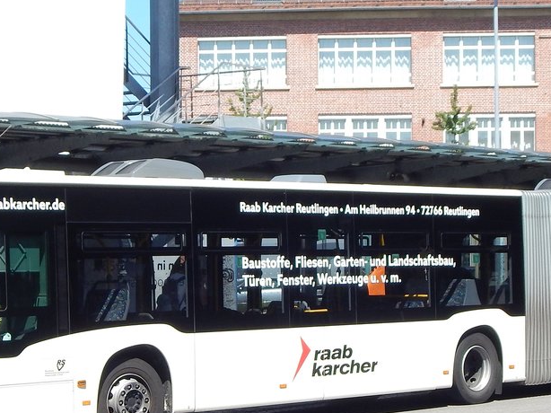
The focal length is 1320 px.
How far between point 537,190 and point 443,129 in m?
32.0

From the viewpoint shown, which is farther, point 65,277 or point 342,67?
point 342,67

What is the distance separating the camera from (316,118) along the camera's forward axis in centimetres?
5980

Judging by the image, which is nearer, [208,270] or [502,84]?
[208,270]

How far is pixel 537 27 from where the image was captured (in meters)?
61.1

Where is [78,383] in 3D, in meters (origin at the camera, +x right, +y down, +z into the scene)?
(-2.06, 1.85, 13.70)

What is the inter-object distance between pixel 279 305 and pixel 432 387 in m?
3.03

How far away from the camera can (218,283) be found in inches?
603

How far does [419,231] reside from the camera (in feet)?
58.6

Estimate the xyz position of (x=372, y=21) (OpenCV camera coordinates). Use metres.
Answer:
(4.44, -8.40, 60.56)

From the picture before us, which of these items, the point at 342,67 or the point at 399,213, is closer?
the point at 399,213

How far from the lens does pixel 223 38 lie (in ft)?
203

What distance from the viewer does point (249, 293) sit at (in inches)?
617

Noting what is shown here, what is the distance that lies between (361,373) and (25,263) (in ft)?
16.8

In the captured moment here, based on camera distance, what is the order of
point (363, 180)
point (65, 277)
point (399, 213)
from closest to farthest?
point (65, 277), point (399, 213), point (363, 180)

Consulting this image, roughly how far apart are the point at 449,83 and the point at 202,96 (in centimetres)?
1127

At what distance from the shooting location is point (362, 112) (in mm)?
59763

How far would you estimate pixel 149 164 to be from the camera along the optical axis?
51.5ft

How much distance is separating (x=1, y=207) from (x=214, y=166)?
8.30m

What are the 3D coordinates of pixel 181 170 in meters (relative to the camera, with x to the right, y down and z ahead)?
(-1.13, -0.44, 15.95)

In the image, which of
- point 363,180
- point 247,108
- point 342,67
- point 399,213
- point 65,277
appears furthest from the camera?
point 342,67

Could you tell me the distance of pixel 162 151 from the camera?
1982 centimetres

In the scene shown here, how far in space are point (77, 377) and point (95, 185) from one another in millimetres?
2107
